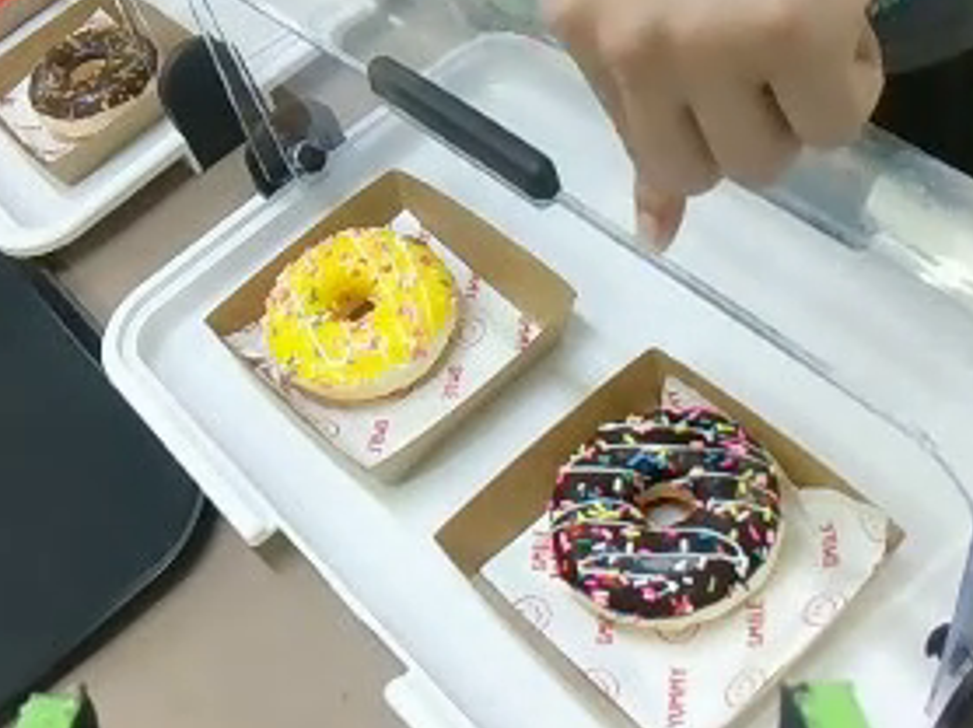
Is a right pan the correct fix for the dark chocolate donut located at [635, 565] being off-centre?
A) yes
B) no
A

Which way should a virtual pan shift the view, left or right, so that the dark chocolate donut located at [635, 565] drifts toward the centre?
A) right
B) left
A

